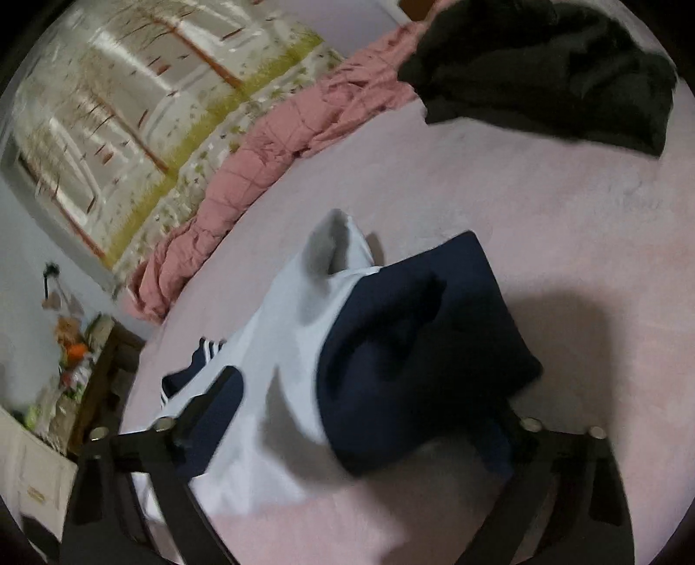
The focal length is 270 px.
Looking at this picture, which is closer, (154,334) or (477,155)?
(477,155)

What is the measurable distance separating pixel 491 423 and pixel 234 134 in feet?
3.793

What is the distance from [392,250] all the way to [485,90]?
20.0cm

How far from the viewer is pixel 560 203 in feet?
0.399

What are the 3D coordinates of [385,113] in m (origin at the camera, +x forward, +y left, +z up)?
(0.498, -0.085, 0.403)

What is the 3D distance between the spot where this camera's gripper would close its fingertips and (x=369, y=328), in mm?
22

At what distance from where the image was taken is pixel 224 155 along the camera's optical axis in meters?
0.896

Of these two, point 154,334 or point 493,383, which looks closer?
point 493,383

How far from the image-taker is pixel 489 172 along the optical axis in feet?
0.606

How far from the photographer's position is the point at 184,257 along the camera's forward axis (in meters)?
0.848

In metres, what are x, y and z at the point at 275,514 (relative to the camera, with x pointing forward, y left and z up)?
(0.123, 0.046, -0.141)

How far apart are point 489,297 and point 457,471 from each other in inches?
3.18

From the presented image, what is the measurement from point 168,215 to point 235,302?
0.997m

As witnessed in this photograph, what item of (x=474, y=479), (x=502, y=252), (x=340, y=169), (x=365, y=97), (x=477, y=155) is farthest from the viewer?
(x=365, y=97)

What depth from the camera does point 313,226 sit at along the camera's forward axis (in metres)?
0.356

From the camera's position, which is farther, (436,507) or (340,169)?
(340,169)

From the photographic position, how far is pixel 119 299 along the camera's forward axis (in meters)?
1.179

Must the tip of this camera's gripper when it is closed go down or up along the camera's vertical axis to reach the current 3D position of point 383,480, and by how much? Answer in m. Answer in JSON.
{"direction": "down", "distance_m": 0.054}

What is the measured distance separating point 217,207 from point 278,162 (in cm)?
25.8

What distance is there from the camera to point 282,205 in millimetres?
543

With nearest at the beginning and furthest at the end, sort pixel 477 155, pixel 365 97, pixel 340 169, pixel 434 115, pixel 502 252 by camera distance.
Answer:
pixel 502 252, pixel 477 155, pixel 434 115, pixel 340 169, pixel 365 97

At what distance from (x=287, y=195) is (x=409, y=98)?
1.155 ft

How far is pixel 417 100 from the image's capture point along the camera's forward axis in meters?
0.433

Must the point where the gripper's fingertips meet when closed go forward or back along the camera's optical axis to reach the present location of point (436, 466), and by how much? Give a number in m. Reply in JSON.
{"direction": "back", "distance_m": 0.034}

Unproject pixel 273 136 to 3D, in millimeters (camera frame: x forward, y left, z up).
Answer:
(734, 238, 506)

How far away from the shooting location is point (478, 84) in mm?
184

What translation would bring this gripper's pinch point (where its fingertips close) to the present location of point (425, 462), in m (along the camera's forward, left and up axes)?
(-0.030, -0.034, -0.040)
